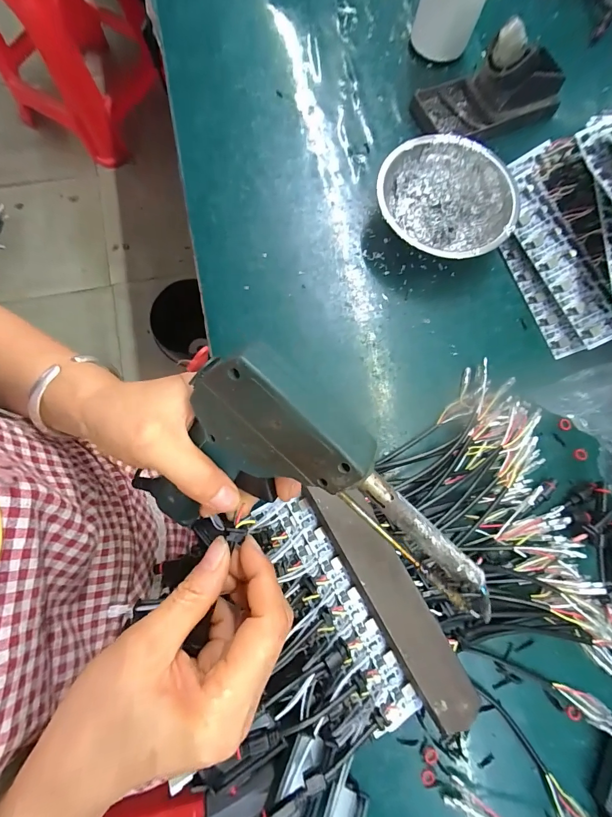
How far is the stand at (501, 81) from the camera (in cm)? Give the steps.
Endpoints: (429, 133), (542, 47)
Real span ≈ 14.0 cm
Span in the image = √((542 − 429)² + (133 − 47)²) = 142 px
Focal length ≈ 360 px
Distance from the camera = focal length × real span / span in the image = 360 × 14.0 / 142 = 35.5 cm
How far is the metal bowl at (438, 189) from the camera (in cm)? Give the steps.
Endpoints: (376, 194), (518, 194)
Real span ≈ 13.6 cm
Span in the image = 518 − 376 = 142 px
Distance from the camera = focal length × real span / span in the image = 360 × 13.6 / 142 = 34.5 cm
